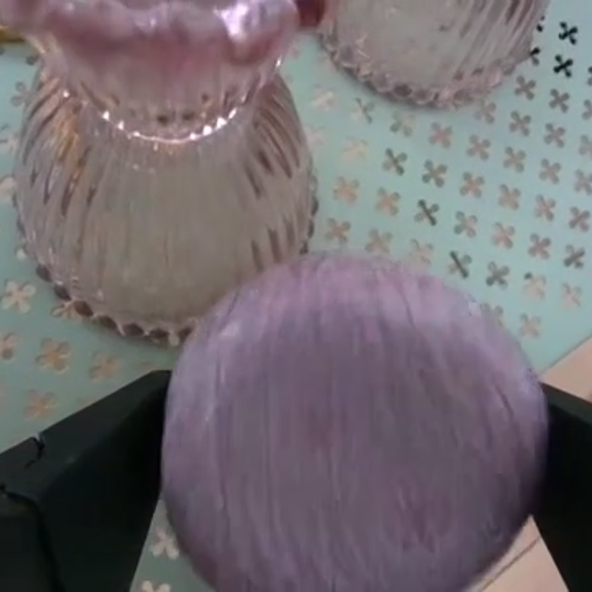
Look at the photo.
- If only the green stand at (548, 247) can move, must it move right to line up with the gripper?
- no
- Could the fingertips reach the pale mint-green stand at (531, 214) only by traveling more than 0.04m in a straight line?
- yes
